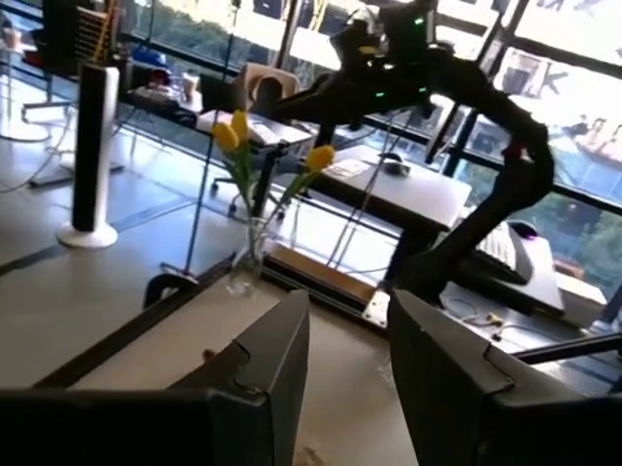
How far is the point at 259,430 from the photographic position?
5.0 cm

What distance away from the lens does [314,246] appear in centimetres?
288.5

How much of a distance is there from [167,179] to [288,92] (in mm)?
1144

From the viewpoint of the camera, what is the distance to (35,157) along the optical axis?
2.928 meters

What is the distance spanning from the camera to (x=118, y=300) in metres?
1.890

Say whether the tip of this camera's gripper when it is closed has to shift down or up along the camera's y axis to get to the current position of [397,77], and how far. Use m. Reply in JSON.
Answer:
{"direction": "up", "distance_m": 0.220}

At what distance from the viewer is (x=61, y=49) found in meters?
2.129

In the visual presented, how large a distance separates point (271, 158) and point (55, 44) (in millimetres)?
1240

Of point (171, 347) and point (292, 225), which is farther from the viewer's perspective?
point (292, 225)

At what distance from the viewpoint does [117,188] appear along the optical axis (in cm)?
288.5

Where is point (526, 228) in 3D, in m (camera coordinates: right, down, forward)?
(0.730, -0.015, 1.415)

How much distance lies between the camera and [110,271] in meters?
2.068

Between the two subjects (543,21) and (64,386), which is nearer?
(64,386)

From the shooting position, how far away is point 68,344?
1.585 meters

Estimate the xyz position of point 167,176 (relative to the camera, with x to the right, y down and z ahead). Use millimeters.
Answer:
(-1133, -446, 3321)

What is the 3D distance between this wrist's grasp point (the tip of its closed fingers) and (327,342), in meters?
0.646

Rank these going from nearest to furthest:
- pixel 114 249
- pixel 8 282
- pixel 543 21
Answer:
pixel 8 282 → pixel 114 249 → pixel 543 21

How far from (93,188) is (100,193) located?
4.7 cm

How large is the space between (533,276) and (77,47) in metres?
2.280

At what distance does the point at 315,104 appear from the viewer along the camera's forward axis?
52.1 centimetres

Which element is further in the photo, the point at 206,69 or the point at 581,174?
the point at 206,69

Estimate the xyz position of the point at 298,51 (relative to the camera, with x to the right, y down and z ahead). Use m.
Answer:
(-0.097, -1.419, 3.277)

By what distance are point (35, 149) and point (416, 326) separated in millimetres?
3627

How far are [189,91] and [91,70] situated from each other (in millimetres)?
742

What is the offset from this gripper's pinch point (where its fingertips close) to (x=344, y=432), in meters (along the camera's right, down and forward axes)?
(0.034, 0.252, 0.456)

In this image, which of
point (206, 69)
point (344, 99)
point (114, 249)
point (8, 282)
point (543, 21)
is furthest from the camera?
point (206, 69)

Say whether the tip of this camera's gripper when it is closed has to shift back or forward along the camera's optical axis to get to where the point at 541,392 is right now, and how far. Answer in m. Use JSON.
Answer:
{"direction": "back", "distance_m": 0.052}
